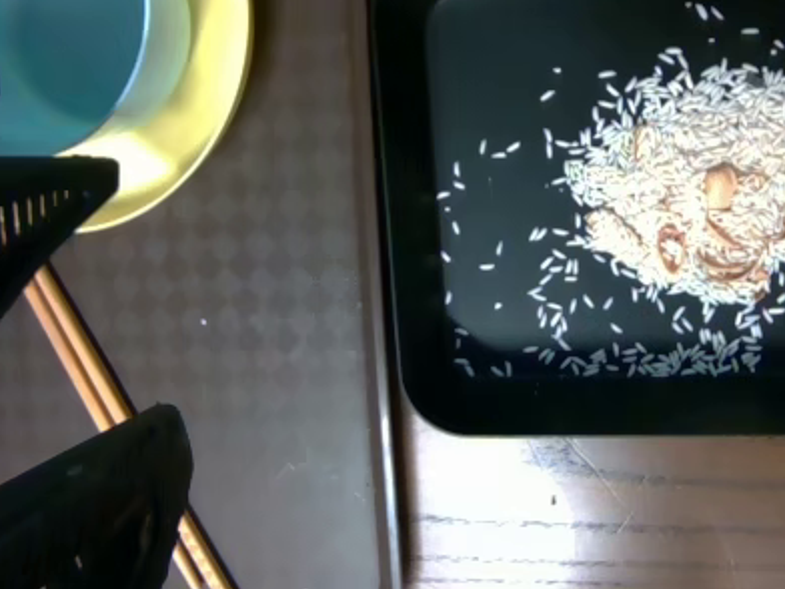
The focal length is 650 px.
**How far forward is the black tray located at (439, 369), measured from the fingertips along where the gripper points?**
roughly 15.8 centimetres

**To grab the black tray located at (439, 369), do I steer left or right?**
left

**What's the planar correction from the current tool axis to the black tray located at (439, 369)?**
2.4 centimetres to the left, 10.1 centimetres down

